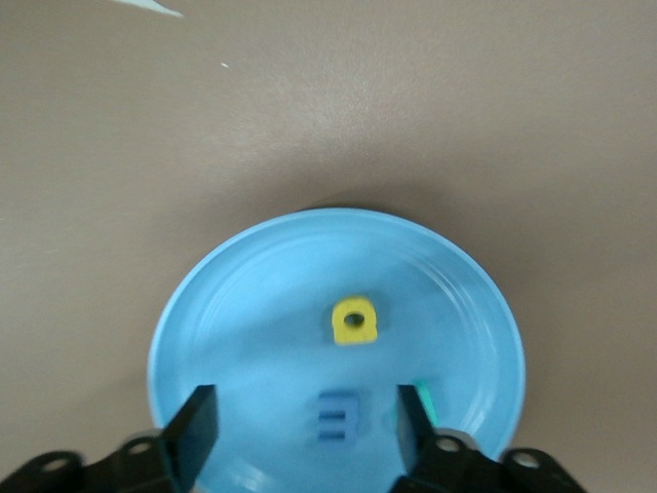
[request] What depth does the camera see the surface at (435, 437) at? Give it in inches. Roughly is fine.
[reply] 5in.
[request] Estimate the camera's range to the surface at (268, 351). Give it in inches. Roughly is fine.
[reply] 9in.
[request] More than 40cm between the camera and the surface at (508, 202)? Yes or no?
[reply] No.
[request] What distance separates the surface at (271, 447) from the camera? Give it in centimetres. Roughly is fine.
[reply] 23cm.
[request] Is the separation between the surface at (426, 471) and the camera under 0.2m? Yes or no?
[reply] Yes.
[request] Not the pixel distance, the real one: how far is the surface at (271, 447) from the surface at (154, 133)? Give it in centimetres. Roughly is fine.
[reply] 19cm.
